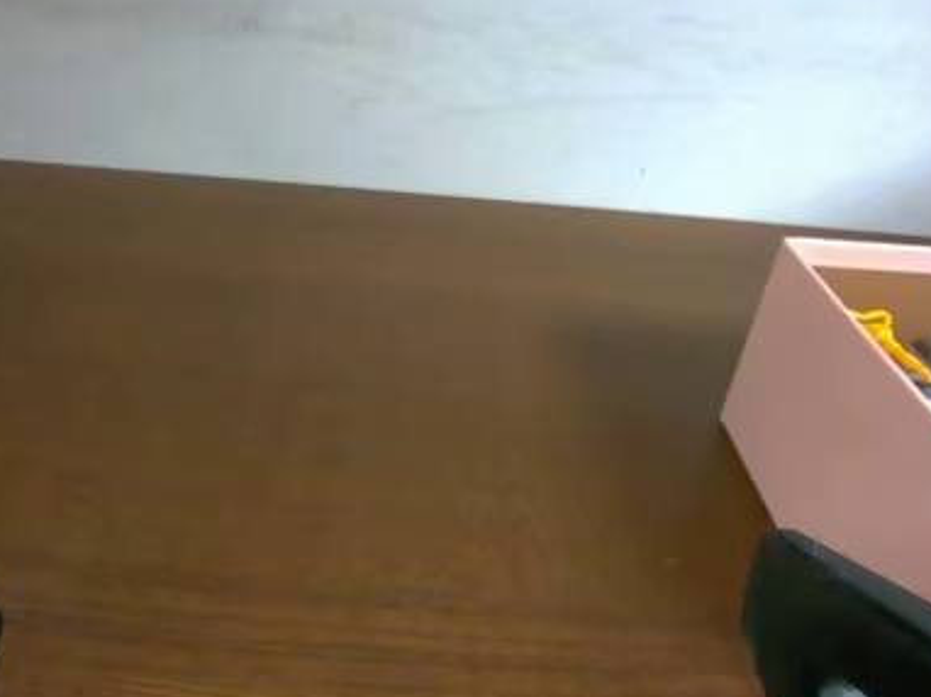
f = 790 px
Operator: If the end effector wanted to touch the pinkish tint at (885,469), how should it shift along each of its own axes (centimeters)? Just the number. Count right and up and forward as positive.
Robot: 17, -10, 14
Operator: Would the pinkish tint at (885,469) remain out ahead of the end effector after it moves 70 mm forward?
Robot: yes
